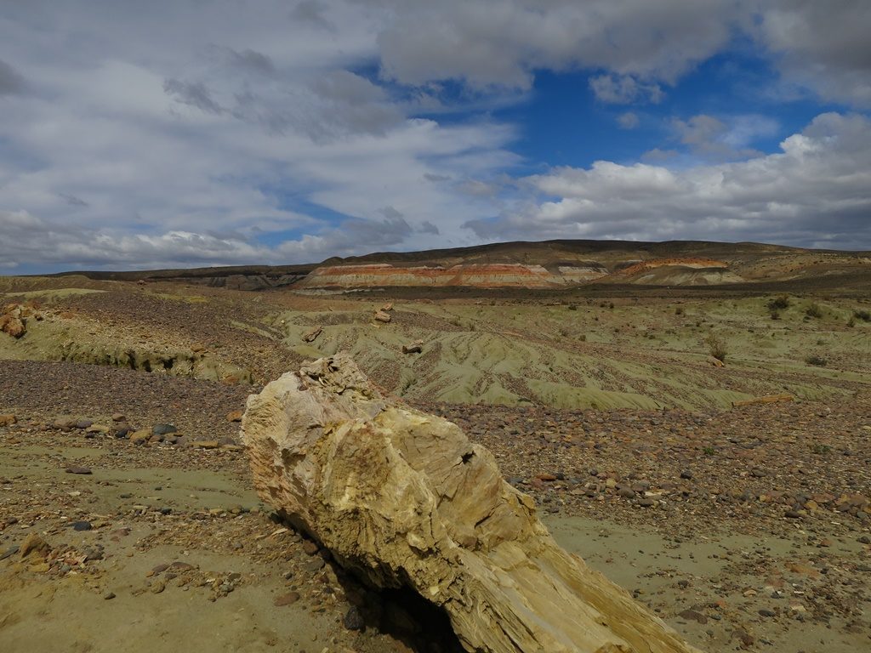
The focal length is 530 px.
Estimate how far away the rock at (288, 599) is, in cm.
501.6
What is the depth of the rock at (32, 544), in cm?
525.0
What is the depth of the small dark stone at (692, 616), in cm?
578.1
